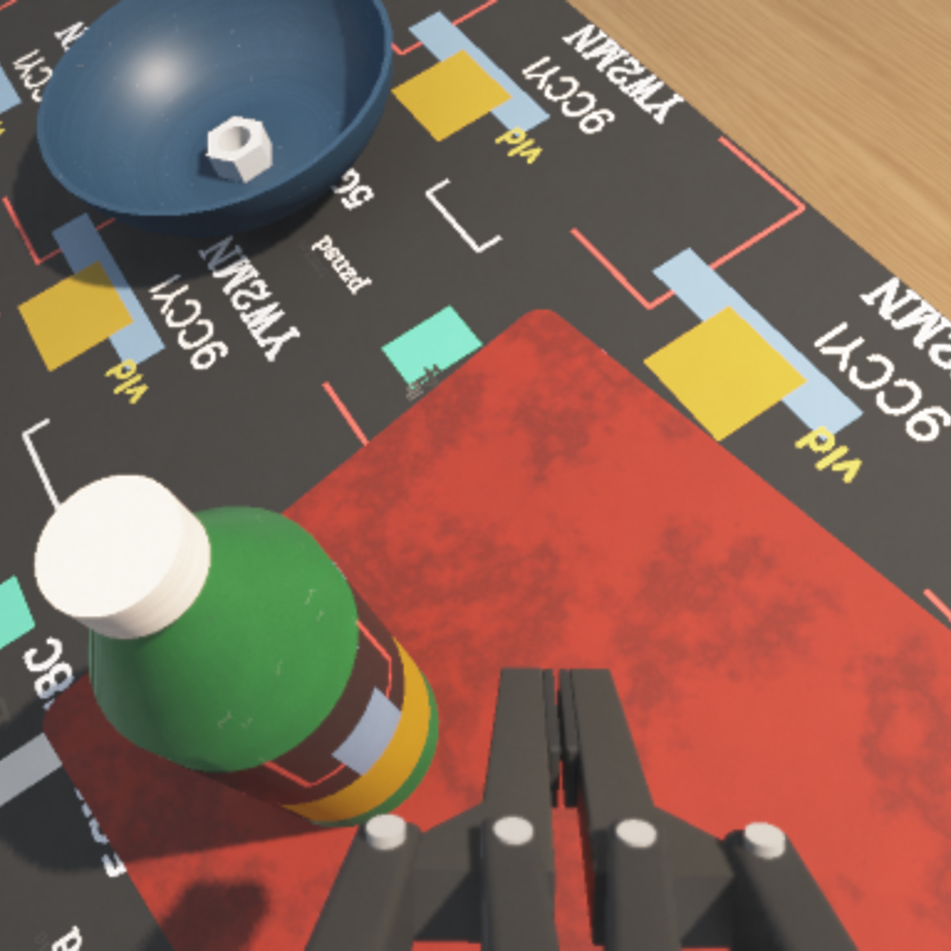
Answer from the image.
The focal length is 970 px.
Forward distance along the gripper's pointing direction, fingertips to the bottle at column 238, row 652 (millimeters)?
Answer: approximately 39 mm
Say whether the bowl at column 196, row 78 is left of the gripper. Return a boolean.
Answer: true
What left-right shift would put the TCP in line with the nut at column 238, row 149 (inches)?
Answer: 5.3 in left
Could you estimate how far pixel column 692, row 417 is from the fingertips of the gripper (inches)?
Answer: approximately 8.5 in
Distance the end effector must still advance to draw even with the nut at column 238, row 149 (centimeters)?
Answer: approximately 31.5 cm
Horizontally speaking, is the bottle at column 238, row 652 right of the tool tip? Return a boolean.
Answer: false
